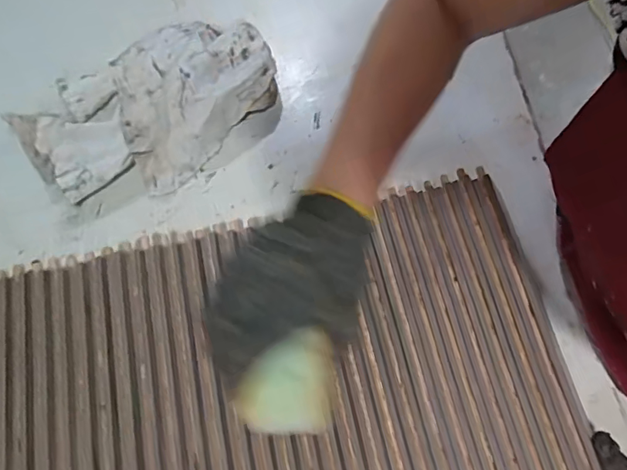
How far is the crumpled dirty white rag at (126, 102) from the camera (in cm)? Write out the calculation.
Endpoints: (41, 177), (272, 54)
True span ≈ 27.7 cm
Span in pixels = √((272 - 41)² + (177 - 54)²) = 262 px
Focal length ≈ 460 px
Distance = focal length · true span / span in pixels = 460 · 27.7 / 262 = 48.6 cm
